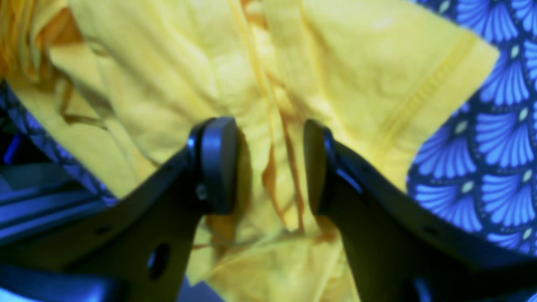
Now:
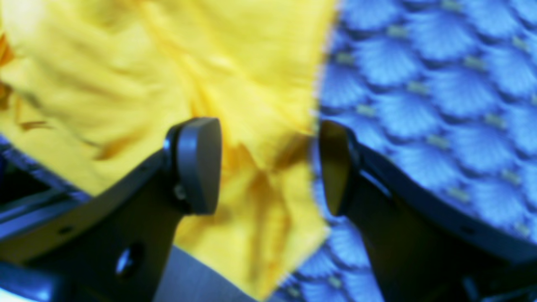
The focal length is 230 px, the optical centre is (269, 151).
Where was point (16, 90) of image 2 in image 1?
[73, 79]
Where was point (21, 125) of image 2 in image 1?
[66, 116]
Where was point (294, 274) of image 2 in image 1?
out of view
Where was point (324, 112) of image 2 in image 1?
[418, 177]
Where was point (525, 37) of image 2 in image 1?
out of view
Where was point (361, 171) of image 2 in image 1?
on the gripper
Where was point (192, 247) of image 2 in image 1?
[230, 290]
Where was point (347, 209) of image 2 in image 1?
on the gripper
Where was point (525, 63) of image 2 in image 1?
out of view
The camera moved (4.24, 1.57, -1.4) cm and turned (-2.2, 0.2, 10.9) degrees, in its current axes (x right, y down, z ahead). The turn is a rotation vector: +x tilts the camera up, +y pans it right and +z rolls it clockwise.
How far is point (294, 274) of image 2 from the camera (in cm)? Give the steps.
In image 1: out of view, so can't triangulate
Depth by eye ≈ 14.4 cm
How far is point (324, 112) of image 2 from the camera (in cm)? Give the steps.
In image 1: (418, 177)
Lens distortion: small
Without the rotation = (418, 177) rotated by (2.2, -0.2, -10.9) degrees = (418, 140)
Shift in x = 418 − 324 = 94 px
Pixels from centre = 418 − 269 = 149 px
Depth = (focal length × move right − pixels from centre × move ahead) ÷ shift = (230 × 4.24 − 149 × (-1.4)) ÷ 94 = (975.2 − (-208.6)) ÷ 94 = 1183.8 ÷ 94 = 12.6 cm
